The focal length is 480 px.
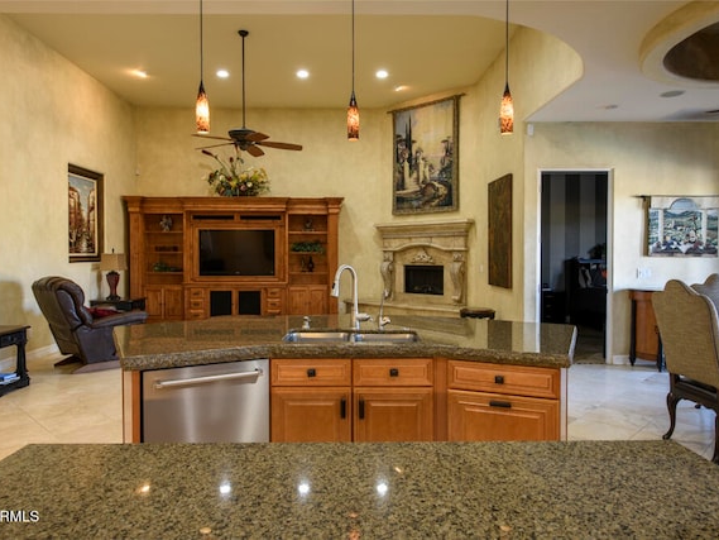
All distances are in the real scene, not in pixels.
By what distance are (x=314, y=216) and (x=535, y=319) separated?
4418mm

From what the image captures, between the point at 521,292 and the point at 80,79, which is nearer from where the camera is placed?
the point at 521,292

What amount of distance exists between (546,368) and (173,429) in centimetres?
170

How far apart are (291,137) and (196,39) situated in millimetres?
2825

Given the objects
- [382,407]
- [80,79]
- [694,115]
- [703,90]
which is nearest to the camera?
[382,407]

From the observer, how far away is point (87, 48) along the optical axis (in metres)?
6.09

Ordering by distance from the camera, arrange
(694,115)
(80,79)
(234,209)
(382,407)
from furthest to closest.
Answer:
(234,209) > (80,79) > (694,115) > (382,407)

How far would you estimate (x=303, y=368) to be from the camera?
2.32 meters

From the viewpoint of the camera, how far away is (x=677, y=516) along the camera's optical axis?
2.58 feet

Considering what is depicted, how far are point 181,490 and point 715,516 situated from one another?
2.96 ft

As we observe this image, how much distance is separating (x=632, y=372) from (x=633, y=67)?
3.27 m

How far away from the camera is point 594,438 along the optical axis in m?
3.48

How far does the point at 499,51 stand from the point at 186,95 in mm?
4949

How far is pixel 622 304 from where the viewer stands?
581cm

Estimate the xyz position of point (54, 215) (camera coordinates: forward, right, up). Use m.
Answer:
(6.16, -3.95, 0.70)

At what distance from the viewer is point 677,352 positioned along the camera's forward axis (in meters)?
3.27

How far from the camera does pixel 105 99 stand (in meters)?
7.45

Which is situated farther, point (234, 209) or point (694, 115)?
point (234, 209)

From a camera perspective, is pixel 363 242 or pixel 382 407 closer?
pixel 382 407

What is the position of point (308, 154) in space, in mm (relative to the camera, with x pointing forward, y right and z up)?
(8550, -905, 2053)

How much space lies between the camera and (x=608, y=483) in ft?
2.96

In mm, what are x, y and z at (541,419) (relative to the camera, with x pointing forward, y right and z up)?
(2163, 816, -669)

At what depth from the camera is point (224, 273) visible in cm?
822
